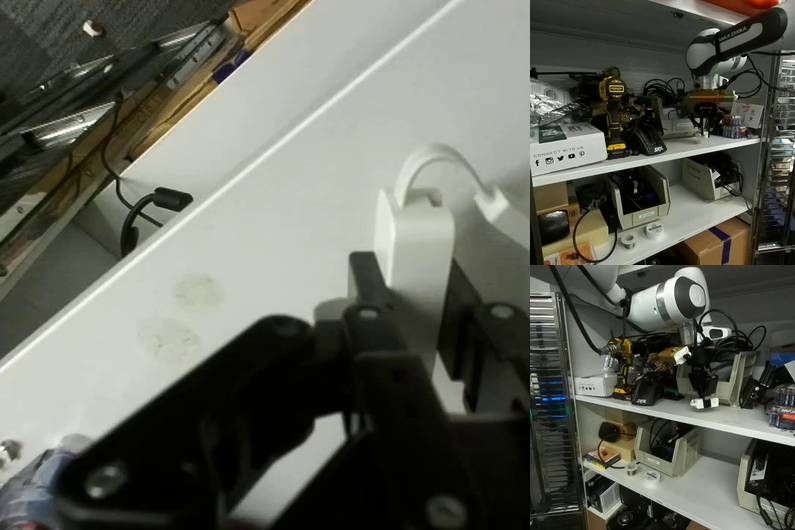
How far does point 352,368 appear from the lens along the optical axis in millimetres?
100

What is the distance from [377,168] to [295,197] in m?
0.031

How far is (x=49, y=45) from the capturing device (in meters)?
1.391

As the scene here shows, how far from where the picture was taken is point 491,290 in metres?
0.208

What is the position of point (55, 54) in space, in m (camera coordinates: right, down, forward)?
(-0.515, -0.522, 1.402)

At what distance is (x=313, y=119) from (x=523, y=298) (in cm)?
11.1

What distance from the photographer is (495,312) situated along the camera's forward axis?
124 mm

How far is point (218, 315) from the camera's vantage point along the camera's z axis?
22.7cm

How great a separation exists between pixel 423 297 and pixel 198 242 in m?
0.095

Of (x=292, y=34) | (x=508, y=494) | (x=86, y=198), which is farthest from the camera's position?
(x=86, y=198)

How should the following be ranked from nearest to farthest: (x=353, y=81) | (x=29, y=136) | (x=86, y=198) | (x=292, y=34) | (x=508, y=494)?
(x=508, y=494), (x=353, y=81), (x=292, y=34), (x=86, y=198), (x=29, y=136)

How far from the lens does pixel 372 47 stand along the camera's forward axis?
45.8cm

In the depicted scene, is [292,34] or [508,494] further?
[292,34]

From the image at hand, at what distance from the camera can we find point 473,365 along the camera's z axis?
126 millimetres

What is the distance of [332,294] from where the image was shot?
0.215 metres

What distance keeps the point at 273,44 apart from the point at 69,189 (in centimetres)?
24.4

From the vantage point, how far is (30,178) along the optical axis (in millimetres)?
569

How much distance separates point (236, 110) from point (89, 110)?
1.007 ft

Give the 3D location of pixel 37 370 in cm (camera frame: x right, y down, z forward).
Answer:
(-10.1, 4.7, 25.3)

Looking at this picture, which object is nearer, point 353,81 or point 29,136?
point 353,81

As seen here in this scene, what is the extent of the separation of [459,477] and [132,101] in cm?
74.0

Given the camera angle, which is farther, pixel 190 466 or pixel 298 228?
pixel 298 228

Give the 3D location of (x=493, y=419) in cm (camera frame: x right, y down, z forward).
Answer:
(4.0, 2.7, 9.1)
